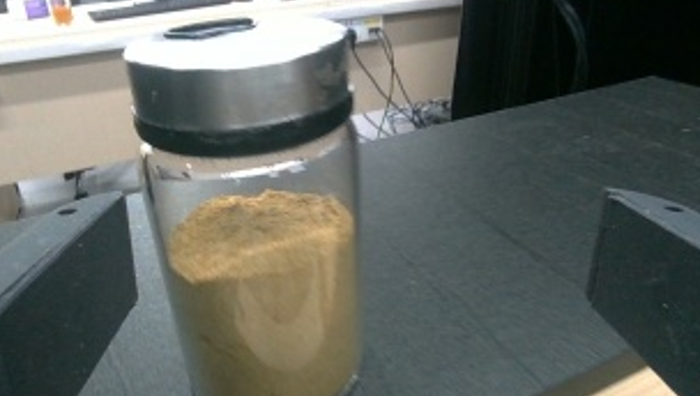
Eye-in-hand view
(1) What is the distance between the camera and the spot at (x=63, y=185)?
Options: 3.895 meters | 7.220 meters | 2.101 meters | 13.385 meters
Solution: 2.101 meters
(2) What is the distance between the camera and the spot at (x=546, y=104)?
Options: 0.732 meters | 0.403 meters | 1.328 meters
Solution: 0.403 meters
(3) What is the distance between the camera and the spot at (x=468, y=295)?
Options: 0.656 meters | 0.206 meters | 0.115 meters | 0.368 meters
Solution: 0.206 meters
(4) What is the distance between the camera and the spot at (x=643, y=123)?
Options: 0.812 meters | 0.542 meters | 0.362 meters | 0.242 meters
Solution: 0.362 meters
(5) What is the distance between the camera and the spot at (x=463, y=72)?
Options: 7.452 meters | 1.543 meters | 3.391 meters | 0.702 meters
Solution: 1.543 meters
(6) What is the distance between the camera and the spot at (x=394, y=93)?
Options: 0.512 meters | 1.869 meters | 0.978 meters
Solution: 1.869 meters
